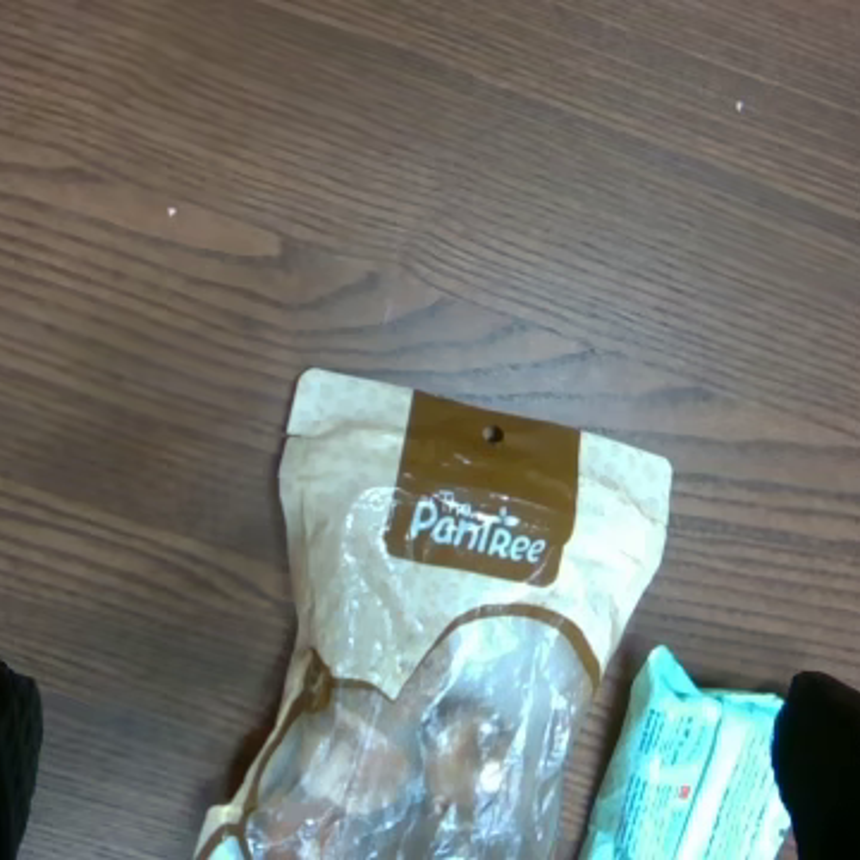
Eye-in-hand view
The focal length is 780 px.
> Suppose the picture is spun 180°: on which side of the teal packet located at <691, 808> does the PanTree snack pouch located at <478, 517> land, left or right?
Right
> Starting at the teal packet located at <691, 808> in the picture, which horizontal direction leads toward the PanTree snack pouch located at <478, 517>, left or right?
Left
> If a waterline drawn on the image rose steadily from its bottom edge, which of the PanTree snack pouch located at <478, 517> or the teal packet located at <691, 808> would it reach last?
The PanTree snack pouch
